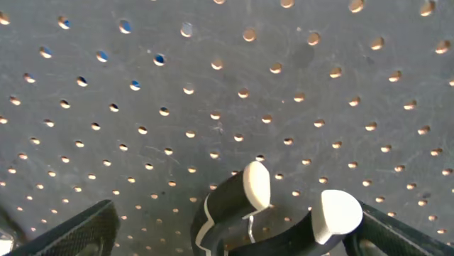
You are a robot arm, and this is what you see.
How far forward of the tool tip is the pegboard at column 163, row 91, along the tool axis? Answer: It's 33 mm.
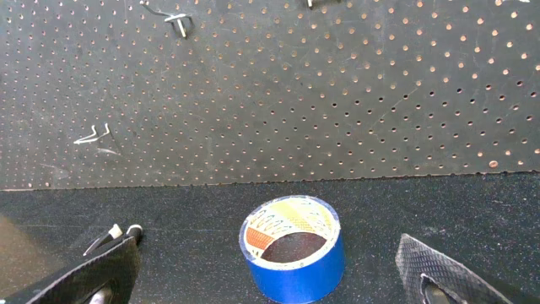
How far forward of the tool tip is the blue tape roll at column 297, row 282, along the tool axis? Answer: It's 71 mm.
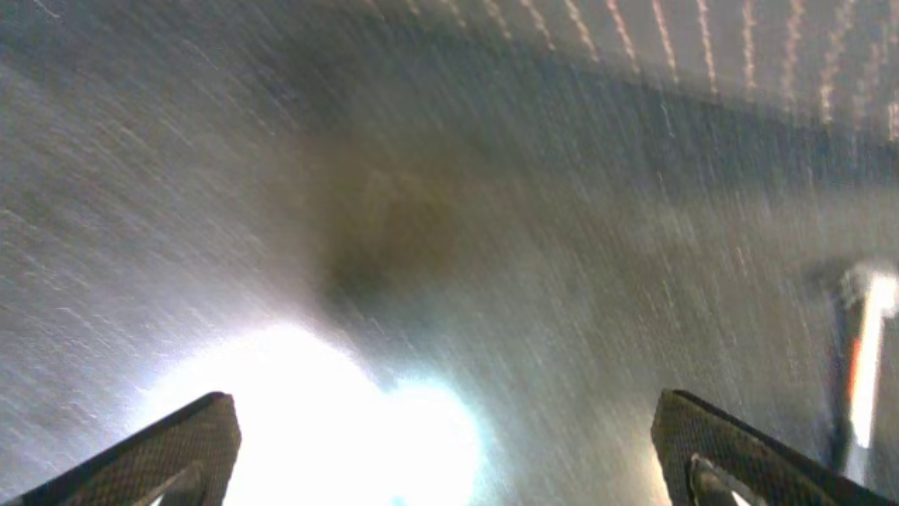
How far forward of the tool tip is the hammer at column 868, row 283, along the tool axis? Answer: It's 175 mm.
